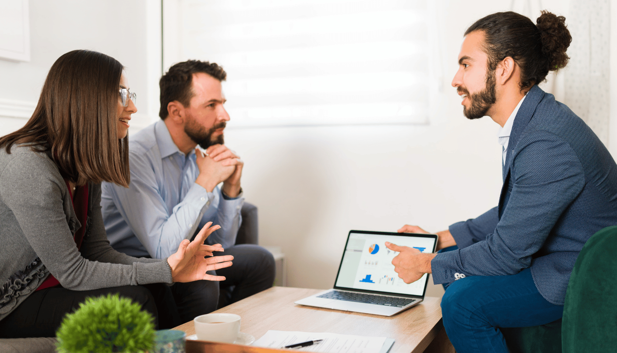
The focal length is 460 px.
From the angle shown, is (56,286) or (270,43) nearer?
(56,286)

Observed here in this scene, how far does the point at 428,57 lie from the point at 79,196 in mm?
1709

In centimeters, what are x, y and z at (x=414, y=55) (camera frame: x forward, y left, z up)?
(231, -53, 60)

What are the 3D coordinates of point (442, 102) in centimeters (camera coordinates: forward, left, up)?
(227, -66, 36)

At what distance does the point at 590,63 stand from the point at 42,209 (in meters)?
2.12

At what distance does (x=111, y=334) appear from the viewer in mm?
704

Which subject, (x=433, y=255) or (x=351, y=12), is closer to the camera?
(x=433, y=255)

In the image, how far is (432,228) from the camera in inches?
91.3

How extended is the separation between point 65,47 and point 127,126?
103cm

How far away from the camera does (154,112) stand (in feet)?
8.92

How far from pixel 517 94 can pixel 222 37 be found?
178 cm

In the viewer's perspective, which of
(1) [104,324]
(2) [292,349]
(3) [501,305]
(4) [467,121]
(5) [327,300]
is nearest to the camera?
(1) [104,324]

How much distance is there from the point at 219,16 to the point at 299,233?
4.34 feet

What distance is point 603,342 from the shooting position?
0.94m

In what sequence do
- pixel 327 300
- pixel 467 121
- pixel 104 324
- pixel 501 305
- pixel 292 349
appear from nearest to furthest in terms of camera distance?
pixel 104 324 → pixel 292 349 → pixel 501 305 → pixel 327 300 → pixel 467 121

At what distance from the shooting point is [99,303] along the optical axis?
72 centimetres

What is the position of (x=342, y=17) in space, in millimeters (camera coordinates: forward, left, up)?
(2424, -178, 831)

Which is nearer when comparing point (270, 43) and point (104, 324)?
point (104, 324)

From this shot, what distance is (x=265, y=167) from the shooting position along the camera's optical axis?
2.63 m

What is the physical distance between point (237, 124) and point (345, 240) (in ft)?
2.95

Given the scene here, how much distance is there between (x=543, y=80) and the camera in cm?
147

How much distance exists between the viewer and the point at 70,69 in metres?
1.20

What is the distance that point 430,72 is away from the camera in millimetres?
2283
